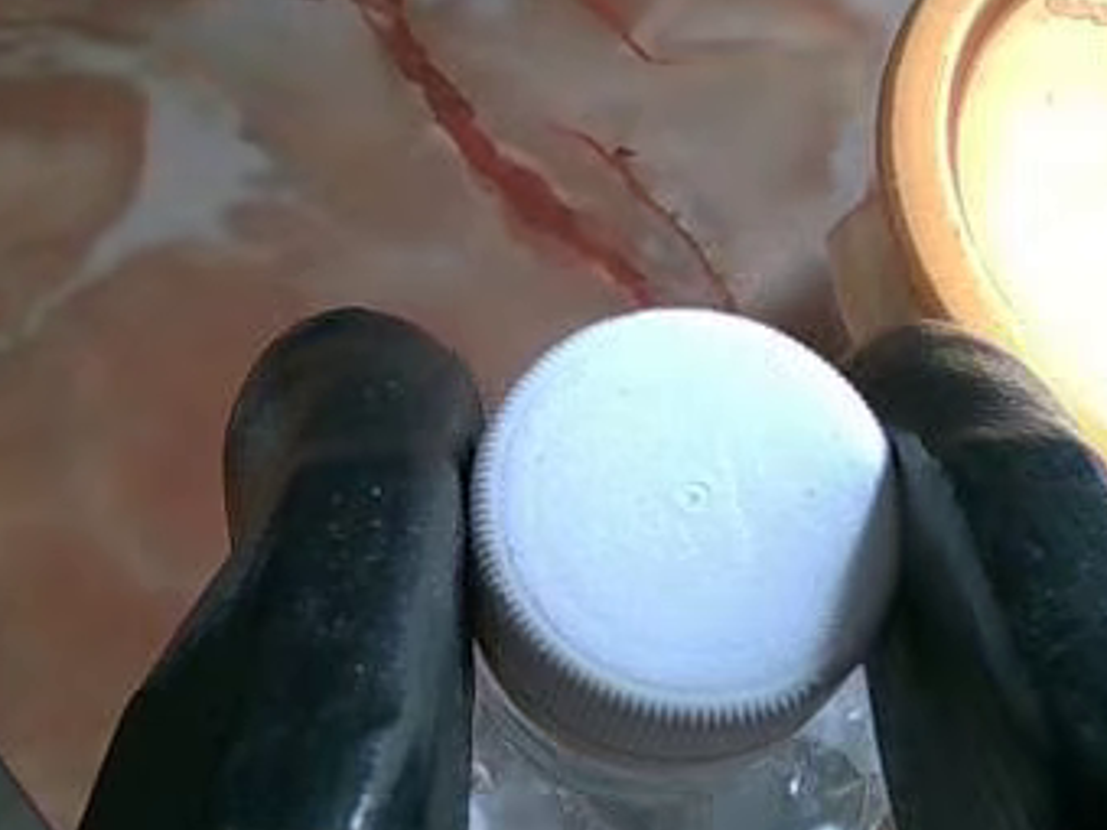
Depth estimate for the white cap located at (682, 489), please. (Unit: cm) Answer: 8.5
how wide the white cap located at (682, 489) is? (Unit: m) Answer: 0.027
